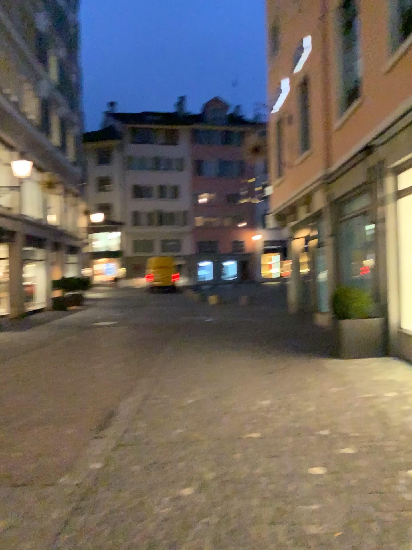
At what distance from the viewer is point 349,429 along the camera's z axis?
3.74 m

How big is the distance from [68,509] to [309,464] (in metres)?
1.56

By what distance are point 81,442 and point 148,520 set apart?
1.37m

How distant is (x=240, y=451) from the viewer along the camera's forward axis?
335 cm

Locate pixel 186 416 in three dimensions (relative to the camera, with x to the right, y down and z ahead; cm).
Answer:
(-17, 137, 423)

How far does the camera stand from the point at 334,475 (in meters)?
2.92

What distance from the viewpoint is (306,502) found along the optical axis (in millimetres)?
2586

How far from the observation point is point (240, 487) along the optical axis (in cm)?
281

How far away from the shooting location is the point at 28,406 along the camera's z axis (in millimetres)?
4648

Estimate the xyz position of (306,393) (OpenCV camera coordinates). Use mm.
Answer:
(1072, 1307, 4793)

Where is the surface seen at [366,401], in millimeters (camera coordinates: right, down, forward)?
(1593, 1305, 4477)

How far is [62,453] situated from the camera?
3516 mm

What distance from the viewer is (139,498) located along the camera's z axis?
277cm

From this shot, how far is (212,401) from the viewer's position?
462 cm
